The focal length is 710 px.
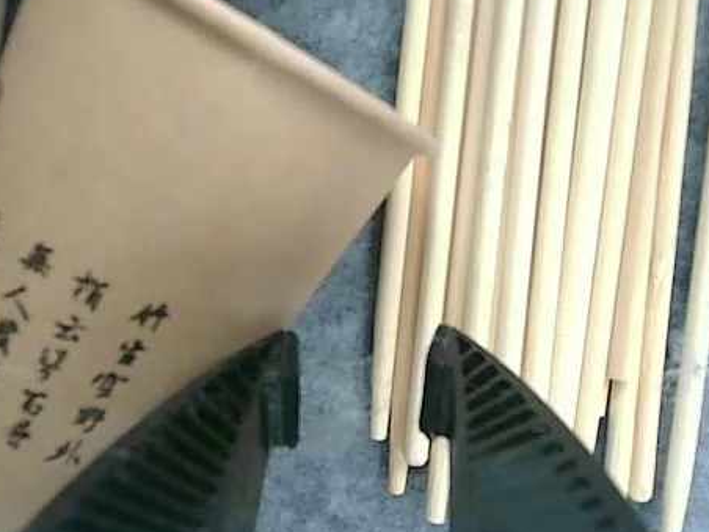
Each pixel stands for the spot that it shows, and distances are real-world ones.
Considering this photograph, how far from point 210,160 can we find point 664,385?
124 millimetres

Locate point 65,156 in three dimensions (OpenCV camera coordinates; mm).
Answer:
(-39, -15, 93)

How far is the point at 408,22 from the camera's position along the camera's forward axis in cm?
15.5

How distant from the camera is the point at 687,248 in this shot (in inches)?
6.50

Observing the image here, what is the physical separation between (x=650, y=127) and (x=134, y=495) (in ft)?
0.426

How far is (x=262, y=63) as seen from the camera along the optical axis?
0.283 ft

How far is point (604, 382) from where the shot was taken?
0.534 ft

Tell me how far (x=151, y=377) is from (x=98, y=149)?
3.7 centimetres

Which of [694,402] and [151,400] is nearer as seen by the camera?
[151,400]

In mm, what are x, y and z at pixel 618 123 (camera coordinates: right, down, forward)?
(59, -32, 157)

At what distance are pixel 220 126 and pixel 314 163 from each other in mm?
15

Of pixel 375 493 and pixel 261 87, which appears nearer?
pixel 261 87

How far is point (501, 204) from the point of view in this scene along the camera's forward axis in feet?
0.518

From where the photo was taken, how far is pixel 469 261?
158mm

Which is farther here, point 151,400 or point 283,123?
point 151,400

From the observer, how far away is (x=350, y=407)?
166mm

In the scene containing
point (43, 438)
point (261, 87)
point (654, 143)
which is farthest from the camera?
point (654, 143)

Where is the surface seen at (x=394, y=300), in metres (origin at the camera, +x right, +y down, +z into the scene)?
(0.009, 0.008, 0.160)

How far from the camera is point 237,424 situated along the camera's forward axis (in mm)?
102

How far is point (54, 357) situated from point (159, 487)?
2.7 cm

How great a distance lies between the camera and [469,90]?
0.156m

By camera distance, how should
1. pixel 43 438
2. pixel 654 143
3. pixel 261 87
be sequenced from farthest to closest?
1. pixel 654 143
2. pixel 43 438
3. pixel 261 87

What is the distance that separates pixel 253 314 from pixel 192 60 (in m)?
0.043
